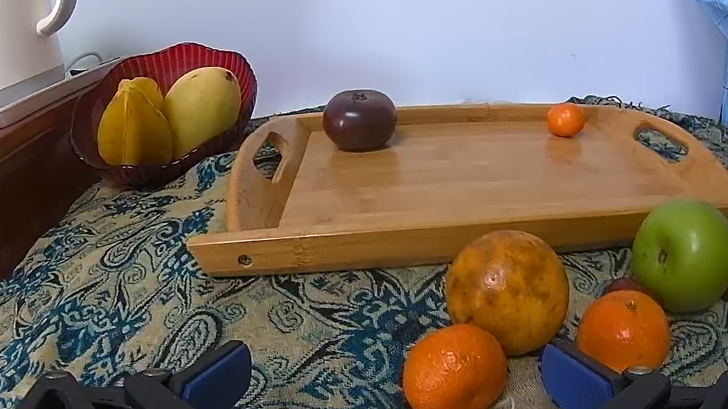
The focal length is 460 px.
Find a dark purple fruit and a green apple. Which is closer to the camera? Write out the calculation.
Dark purple fruit: at (359, 120), depth ≈ 37.1 cm
Green apple: at (683, 255), depth ≈ 18.3 cm
Depths: 18.3 < 37.1
Answer: green apple
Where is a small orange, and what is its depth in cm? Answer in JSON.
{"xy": [565, 120], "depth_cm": 39.9}
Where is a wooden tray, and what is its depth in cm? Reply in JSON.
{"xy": [462, 191], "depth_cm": 31.2}
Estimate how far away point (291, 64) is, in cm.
62.5
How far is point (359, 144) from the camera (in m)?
0.379
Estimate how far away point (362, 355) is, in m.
0.193
